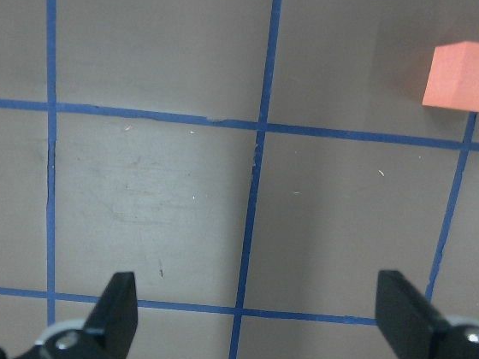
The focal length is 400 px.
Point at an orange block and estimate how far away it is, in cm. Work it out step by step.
Pixel: (460, 83)
Endpoints: (457, 108), (465, 42)
Size in the image = √((465 − 457)² + (108 − 42)²) = 66 px
Physical size ≈ 6.3 cm
Depth = focal length × physical size ÷ size in the image = 400 × 6.3 ÷ 66 = 38.2 cm
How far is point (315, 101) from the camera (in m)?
0.453
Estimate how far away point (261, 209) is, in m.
0.483
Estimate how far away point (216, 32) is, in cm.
43.5
